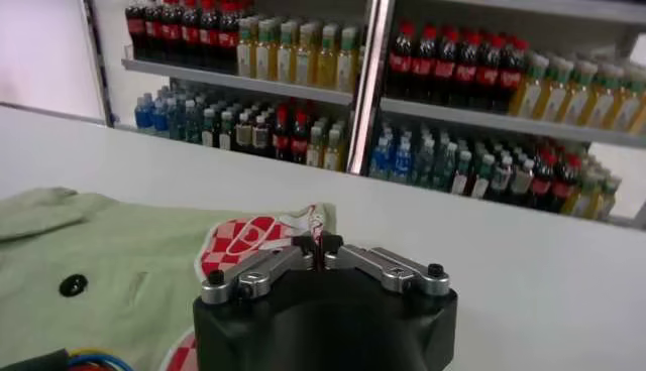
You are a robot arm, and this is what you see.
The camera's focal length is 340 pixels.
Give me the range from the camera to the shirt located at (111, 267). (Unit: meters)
About 0.249 meters.
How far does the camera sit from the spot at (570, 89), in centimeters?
About 104.1 centimeters.
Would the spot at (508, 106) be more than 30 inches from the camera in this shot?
Yes.
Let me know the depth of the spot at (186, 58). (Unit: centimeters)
About 123.4 centimeters.
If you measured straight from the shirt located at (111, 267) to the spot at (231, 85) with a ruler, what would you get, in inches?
About 41.8 inches.
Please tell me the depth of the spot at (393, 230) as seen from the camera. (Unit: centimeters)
About 33.1 centimeters.
